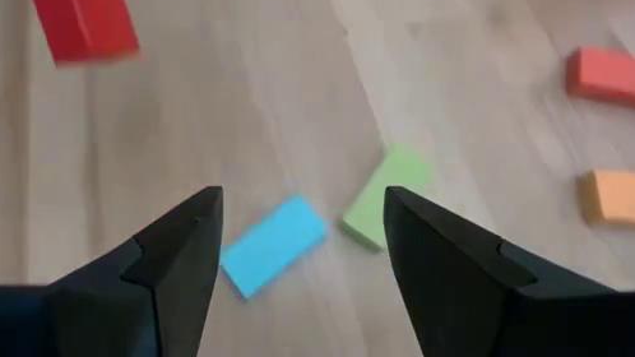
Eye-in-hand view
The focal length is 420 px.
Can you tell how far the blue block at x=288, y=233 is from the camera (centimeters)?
About 23.6 cm
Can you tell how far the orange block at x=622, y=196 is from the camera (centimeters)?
About 23.3 cm
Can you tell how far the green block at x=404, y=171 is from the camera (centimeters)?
About 25.1 cm
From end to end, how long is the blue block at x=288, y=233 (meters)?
About 0.059 m
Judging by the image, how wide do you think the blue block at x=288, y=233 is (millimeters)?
About 28 mm
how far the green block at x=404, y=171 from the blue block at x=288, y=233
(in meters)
About 0.080 m
